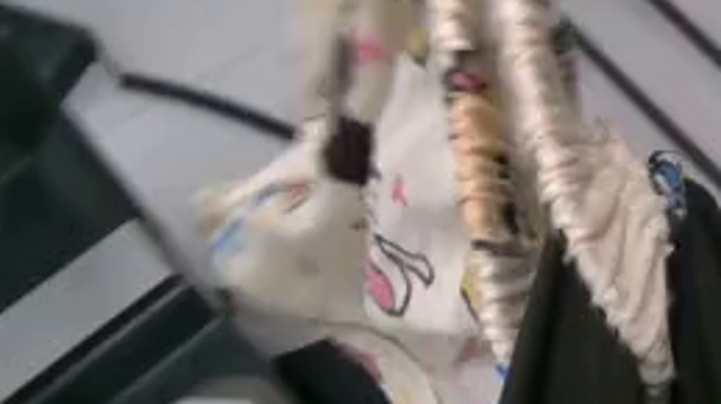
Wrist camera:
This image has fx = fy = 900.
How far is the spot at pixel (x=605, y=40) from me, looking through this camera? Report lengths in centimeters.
126.4 cm
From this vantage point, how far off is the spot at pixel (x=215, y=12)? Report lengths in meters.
1.350 m
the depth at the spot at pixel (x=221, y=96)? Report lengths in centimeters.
128.1 cm
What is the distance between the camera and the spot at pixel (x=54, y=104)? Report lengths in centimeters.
67.5 cm
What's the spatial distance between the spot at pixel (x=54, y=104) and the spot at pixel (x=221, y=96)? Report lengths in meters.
0.611 m
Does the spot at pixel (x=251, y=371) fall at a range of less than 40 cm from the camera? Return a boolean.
false
